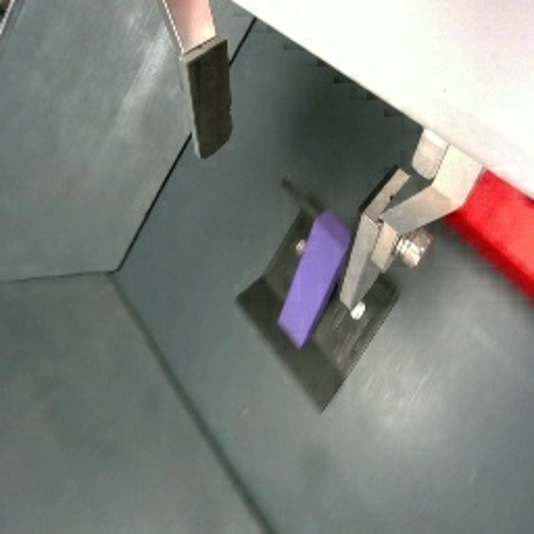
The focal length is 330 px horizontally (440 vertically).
The breadth of the matt purple-violet rectangular block at column 320, row 270 is about 0.034 metres.
The matt purple-violet rectangular block at column 320, row 270 lies at roughly 0.277 metres from the camera.
